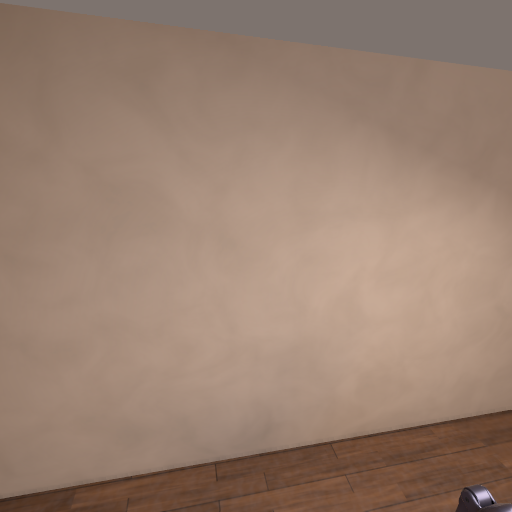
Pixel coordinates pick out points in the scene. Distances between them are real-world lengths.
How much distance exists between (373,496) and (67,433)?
2012mm

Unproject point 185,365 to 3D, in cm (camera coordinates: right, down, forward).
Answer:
(-42.6, 66.2, 186.6)

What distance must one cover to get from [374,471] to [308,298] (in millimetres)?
1446

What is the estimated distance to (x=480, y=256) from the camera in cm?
205.8

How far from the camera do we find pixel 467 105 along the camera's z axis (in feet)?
5.39

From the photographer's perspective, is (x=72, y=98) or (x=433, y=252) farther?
(x=433, y=252)

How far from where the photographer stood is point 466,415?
2.71 meters

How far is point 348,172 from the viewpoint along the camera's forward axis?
5.366 feet

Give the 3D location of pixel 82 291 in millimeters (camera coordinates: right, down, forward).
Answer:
(-878, 180, 1561)

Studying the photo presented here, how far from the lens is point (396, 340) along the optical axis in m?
2.18

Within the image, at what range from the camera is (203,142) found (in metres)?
1.43

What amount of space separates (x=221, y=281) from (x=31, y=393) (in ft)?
4.01

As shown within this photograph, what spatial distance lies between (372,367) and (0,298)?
2280mm

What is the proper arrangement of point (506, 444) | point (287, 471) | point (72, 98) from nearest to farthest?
1. point (72, 98)
2. point (287, 471)
3. point (506, 444)

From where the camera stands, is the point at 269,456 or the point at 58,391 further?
the point at 269,456

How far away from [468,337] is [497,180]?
1181 millimetres

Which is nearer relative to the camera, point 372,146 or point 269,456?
point 372,146

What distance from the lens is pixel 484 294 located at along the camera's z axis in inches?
86.60

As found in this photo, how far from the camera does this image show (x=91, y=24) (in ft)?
3.89

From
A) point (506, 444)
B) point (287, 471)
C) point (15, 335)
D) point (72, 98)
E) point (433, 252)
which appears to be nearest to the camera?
point (72, 98)

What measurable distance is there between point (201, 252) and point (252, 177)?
467 millimetres

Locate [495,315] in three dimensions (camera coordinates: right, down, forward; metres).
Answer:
(1.791, 0.445, 2.308)

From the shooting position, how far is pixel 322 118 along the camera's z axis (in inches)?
59.19
